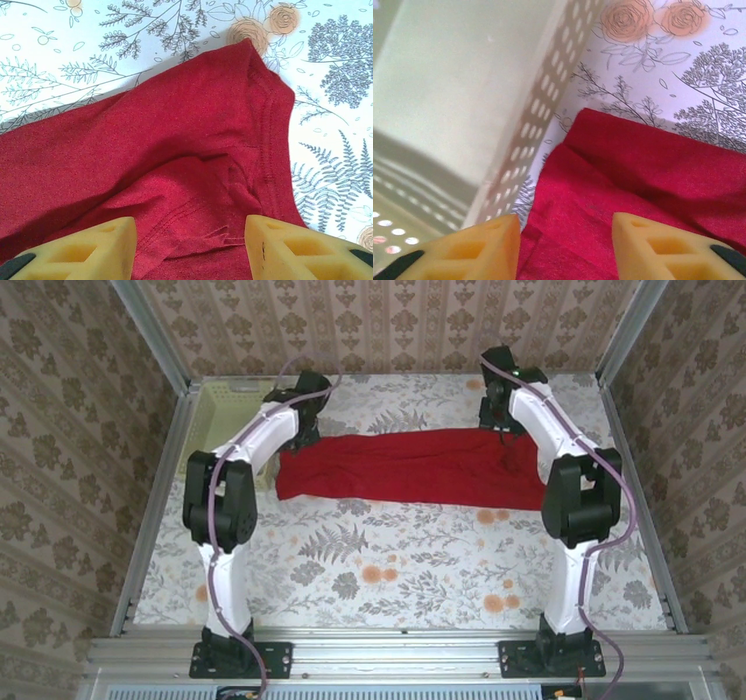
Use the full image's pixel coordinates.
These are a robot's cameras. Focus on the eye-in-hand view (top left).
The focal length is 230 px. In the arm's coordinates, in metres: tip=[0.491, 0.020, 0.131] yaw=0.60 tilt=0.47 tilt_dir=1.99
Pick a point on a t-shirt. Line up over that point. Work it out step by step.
T-shirt: pixel (175, 122)
Spot straight below the gripper: (180, 190)
Error right in the picture ~ -0.003 m
Error up in the picture ~ 0.052 m
Picture right, in the arm's axes = (cos(yaw), sin(yaw)) = (cos(0.60), sin(0.60)) = (0.825, 0.565)
Picture up, in the arm's axes = (-sin(yaw), cos(yaw)) = (-0.565, 0.825)
Move = error right * picture right + error up * picture up = -0.003 * (0.825, 0.565) + 0.052 * (-0.565, 0.825) = (-0.032, 0.041) m
New position = tip + move = (0.491, 0.020) + (-0.032, 0.041) = (0.459, 0.061) m
Distance to move = sqrt((-0.032)**2 + 0.041**2) = 0.052 m
Lined up before moving (within 0.02 m)? 0.052 >= 0.02, so no
